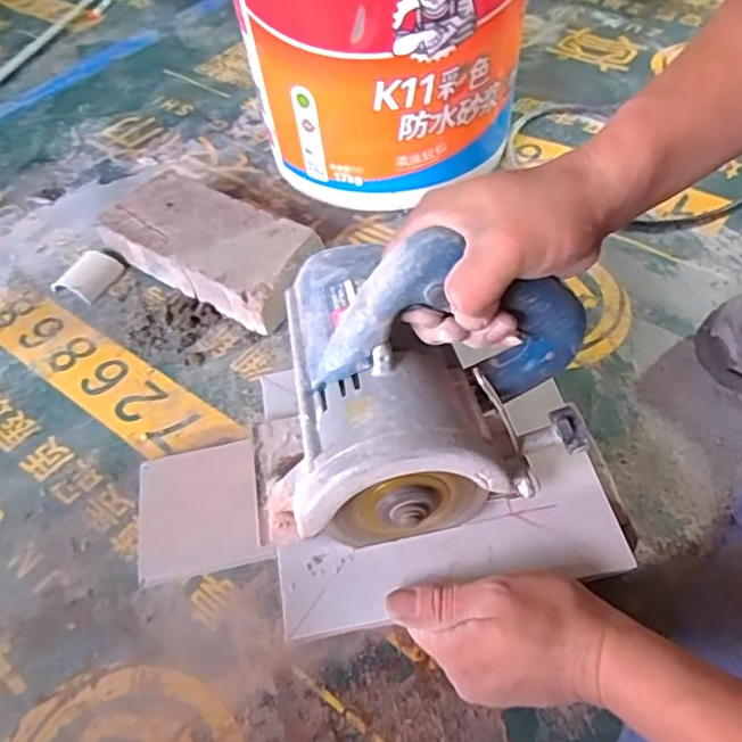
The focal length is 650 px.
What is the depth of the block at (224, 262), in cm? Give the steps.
Endpoints: (99, 219), (284, 317)
Physical size ≈ 20.6 cm
Apparent size = √((284 - 99)² + (317 - 219)²) = 209 px
Distance from the camera = focal length · physical size / apparent size = 650 · 20.6 / 209 = 64.1 cm
